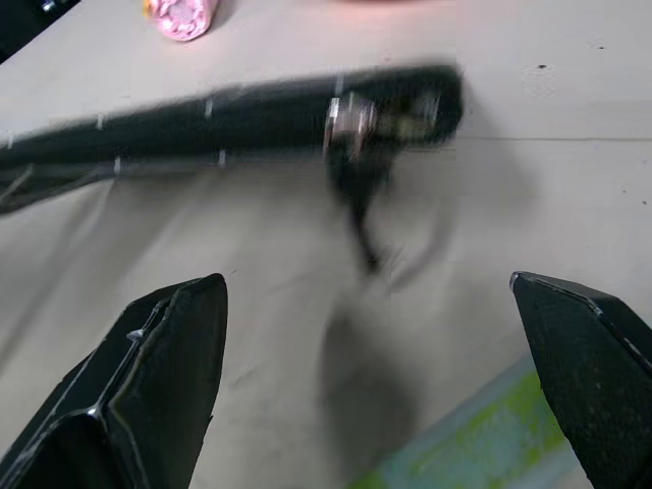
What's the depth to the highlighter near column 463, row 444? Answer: Somewhere near 10.4 centimeters.
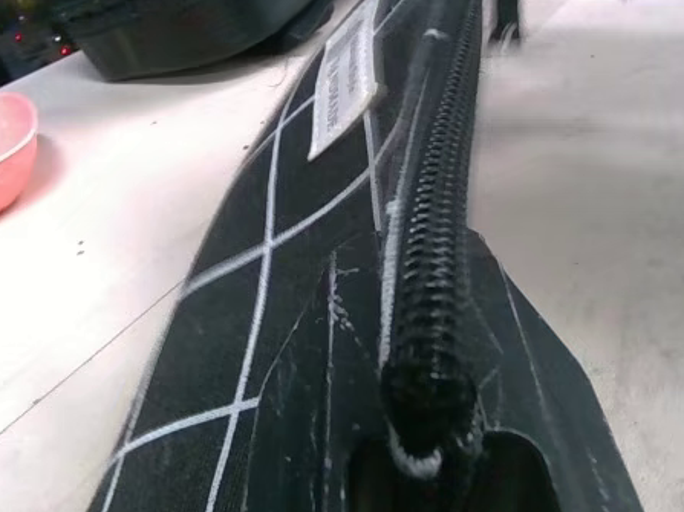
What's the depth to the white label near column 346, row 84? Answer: Somewhere near 13.2 centimeters.
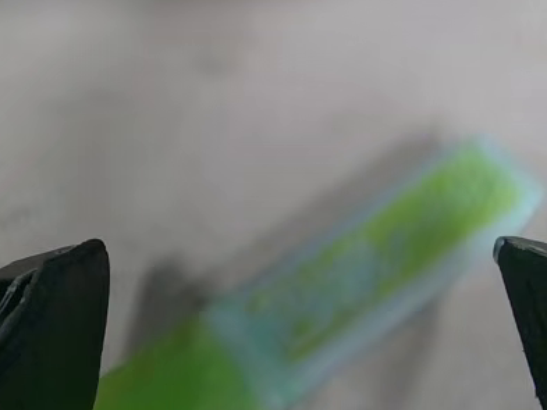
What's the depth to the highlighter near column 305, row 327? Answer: Somewhere near 11.3 centimeters.
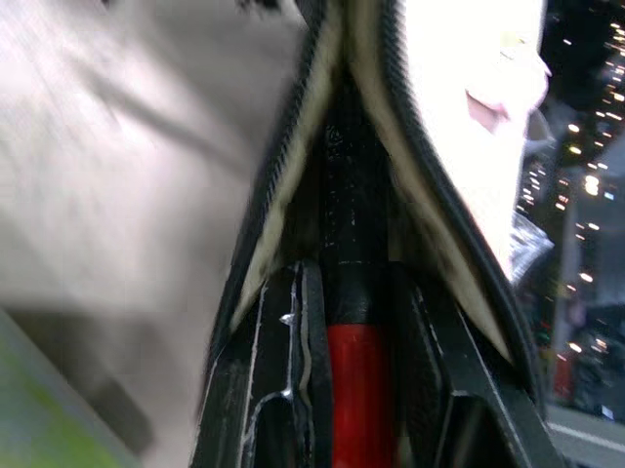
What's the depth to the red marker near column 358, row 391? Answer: Somewhere near 7.7 centimeters.
